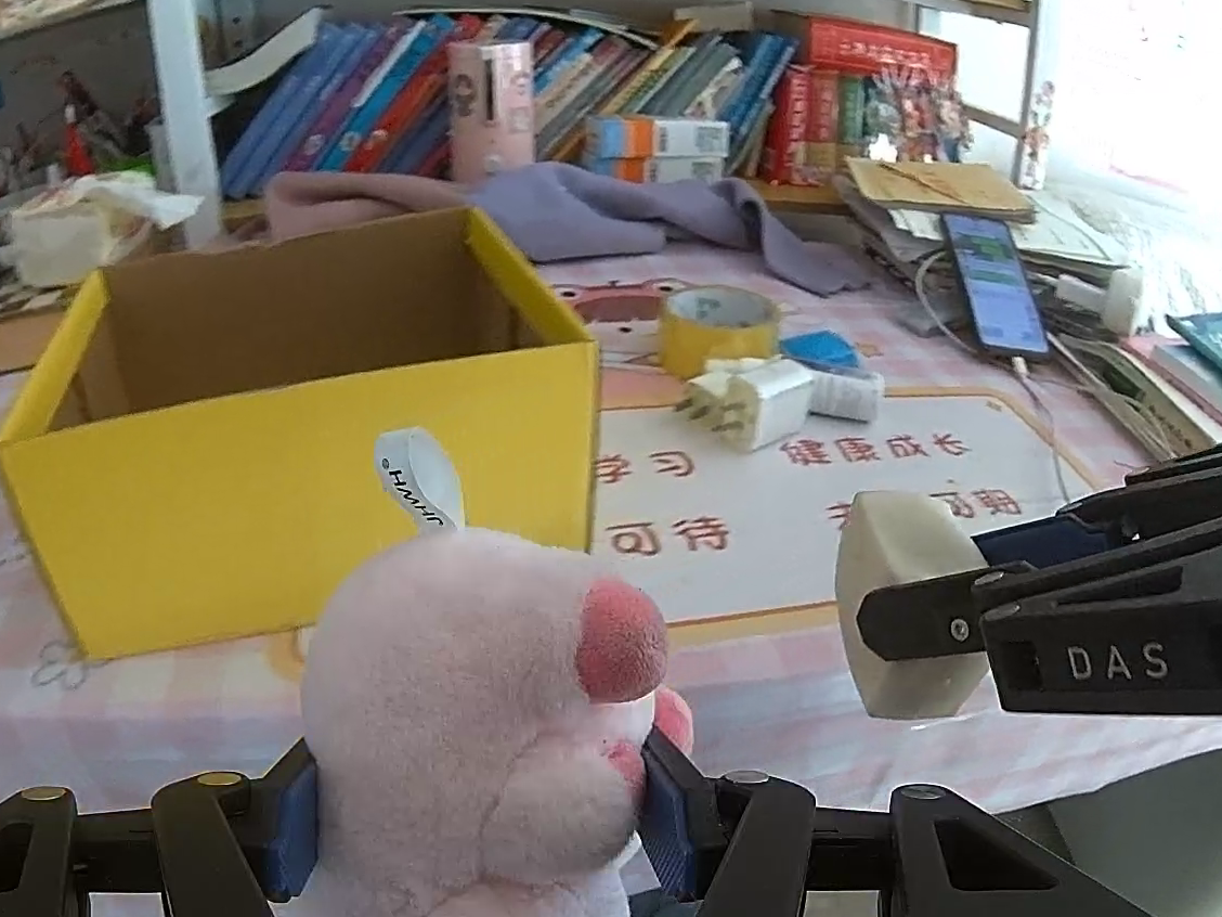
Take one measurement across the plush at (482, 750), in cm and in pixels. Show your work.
True size ≈ 5.1 cm
Edge pixels: (311, 749), (640, 752)
Apparent size = √((640 − 311)² + (752 − 749)²) = 329 px
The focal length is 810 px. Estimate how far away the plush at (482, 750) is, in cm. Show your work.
Depth = focal length × true size / apparent size = 810 × 5.1 / 329 = 12.6 cm
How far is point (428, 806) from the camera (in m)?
0.114
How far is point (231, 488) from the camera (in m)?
0.304
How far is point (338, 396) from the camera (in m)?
0.287
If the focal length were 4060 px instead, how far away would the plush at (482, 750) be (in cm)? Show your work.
Depth = focal length × true size / apparent size = 4060 × 5.1 / 329 = 62.9 cm
